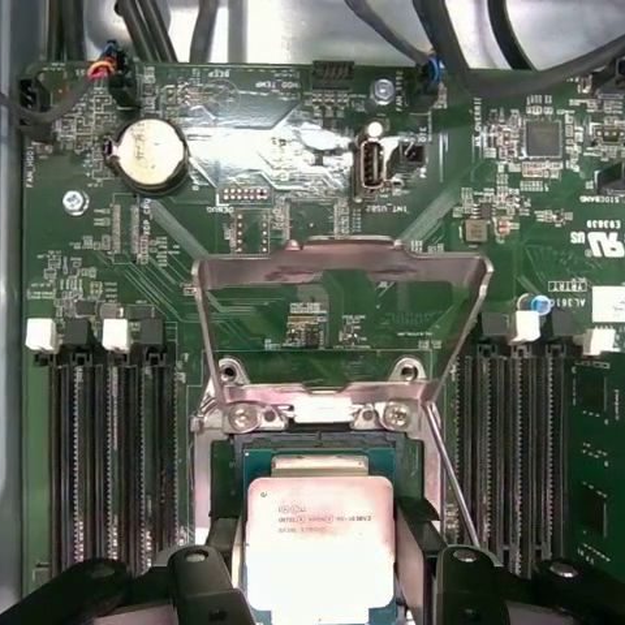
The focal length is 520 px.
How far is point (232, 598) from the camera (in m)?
0.091
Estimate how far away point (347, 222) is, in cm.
16.1
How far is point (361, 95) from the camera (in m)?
0.162
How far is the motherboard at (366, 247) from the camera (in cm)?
15.9
